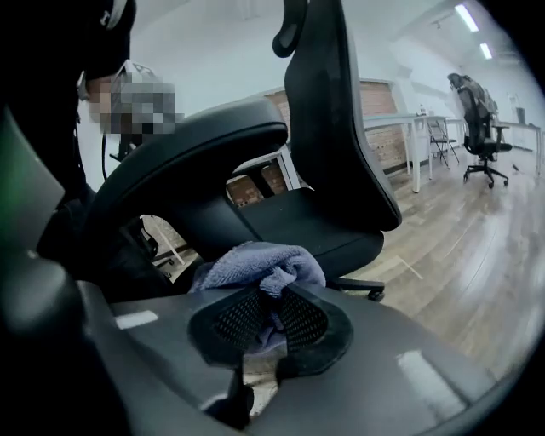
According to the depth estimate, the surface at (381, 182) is 16.8 centimetres from the camera.
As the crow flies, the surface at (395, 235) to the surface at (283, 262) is 95.3 centimetres.
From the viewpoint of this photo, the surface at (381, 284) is 38.2 centimetres away.
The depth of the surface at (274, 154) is 91.5 centimetres.
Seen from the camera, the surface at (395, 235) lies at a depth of 65.5 centimetres.
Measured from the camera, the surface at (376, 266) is 55.3 centimetres away.
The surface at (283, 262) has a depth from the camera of 10.4 centimetres.
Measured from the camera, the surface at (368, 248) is 18.9 centimetres away.
